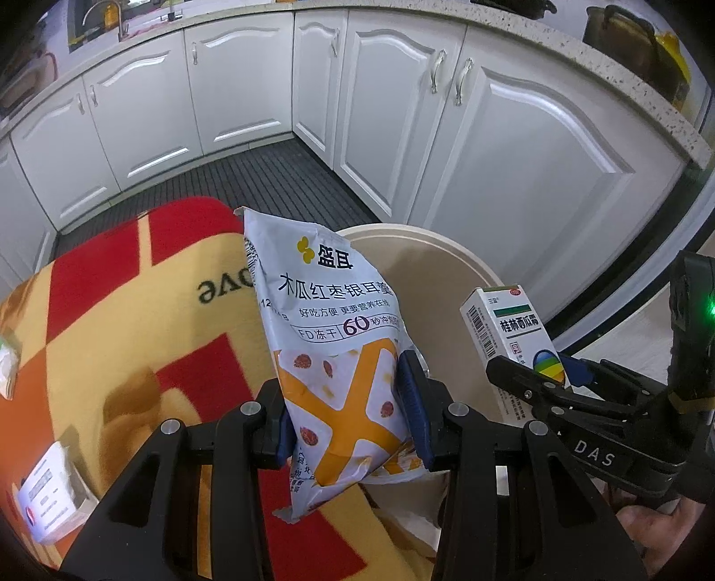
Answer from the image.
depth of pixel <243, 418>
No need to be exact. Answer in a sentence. The camera is 3 inches from pixel <243, 418>.
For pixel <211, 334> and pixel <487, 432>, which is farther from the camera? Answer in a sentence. My answer is pixel <211, 334>.
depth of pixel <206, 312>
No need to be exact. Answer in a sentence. Pixel <206, 312> sits about 6 inches away.
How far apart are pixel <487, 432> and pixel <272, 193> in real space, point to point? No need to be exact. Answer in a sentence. That's roughly 43 inches.
